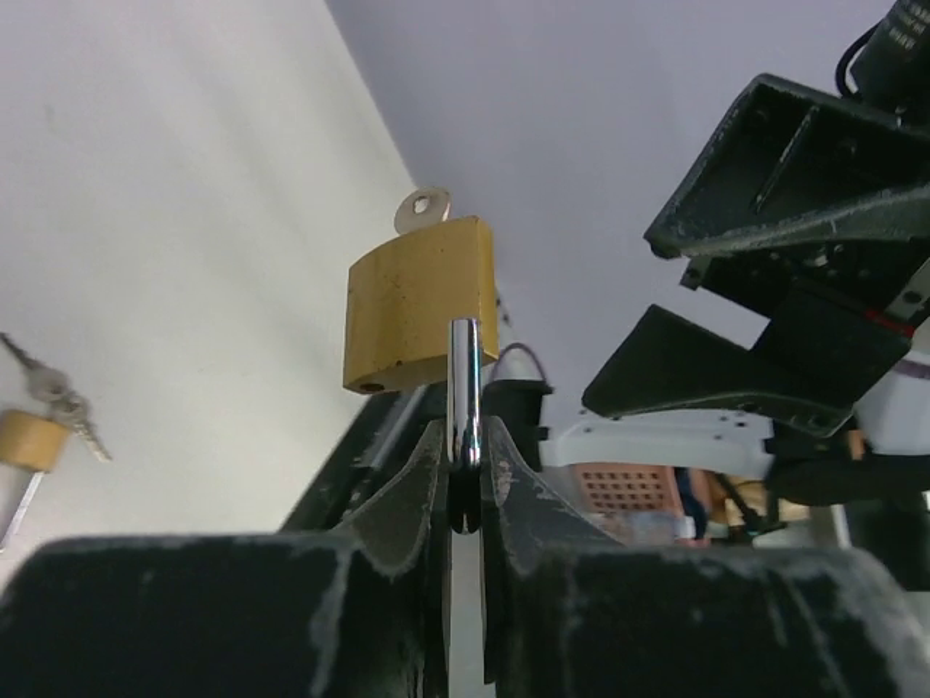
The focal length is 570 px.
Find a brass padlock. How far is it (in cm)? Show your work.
Location: (427, 277)
Edges: (348, 290), (494, 290)
Size in the image = 494 - 348 = 146 px
Real size ~ 4.1 cm
Distance = focal length * real size / size in the image = 570 * 4.1 / 146 = 16.0 cm
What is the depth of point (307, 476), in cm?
46.7
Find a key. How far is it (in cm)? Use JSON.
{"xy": [69, 410], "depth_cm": 31.8}
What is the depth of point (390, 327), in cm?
14.6
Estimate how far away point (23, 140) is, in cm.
32.4
